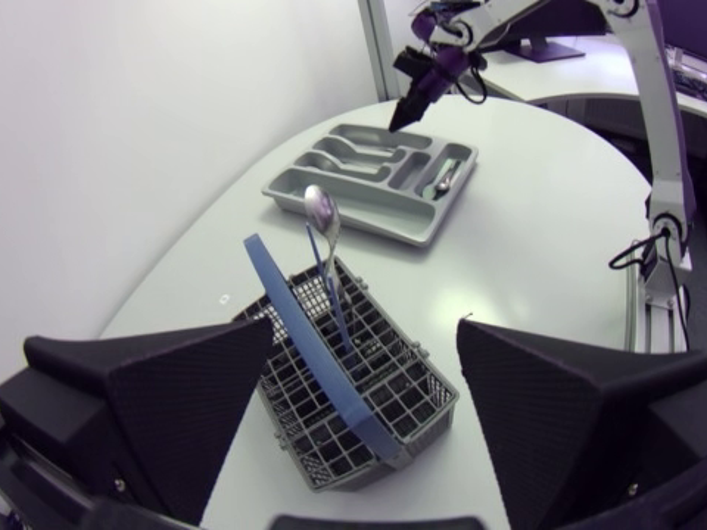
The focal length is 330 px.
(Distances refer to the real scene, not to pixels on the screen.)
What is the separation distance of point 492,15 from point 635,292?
442mm

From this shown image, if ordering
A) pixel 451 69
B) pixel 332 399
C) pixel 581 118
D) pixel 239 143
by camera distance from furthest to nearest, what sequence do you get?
pixel 581 118 → pixel 239 143 → pixel 451 69 → pixel 332 399

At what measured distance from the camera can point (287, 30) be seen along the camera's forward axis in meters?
0.80

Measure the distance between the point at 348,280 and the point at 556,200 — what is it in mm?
418

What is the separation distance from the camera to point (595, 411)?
3.7 cm

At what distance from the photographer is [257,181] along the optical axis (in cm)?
79.1

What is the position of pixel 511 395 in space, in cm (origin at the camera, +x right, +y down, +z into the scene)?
(3.6, 3.1, 6.6)

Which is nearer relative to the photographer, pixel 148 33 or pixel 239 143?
pixel 148 33

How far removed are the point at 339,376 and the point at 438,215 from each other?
0.38 metres

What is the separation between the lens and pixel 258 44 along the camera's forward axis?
741 millimetres

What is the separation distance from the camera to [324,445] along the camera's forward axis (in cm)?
25.5

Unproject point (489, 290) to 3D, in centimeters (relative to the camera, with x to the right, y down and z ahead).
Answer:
(19.2, 3.9, 44.4)

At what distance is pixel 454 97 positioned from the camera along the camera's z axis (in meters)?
0.87

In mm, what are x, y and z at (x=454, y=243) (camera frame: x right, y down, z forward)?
(161, -33, 516)

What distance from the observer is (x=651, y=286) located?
30.9 cm

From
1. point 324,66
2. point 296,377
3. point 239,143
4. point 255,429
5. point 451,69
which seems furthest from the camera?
point 324,66

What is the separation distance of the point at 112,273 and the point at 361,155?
62.5cm

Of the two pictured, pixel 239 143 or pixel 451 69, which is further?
pixel 239 143

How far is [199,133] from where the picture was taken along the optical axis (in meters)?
0.70

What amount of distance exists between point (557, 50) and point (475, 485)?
1567mm

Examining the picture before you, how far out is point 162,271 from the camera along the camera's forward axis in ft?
2.15

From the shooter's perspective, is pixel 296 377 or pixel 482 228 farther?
pixel 482 228

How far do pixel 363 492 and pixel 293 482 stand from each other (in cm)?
8.5
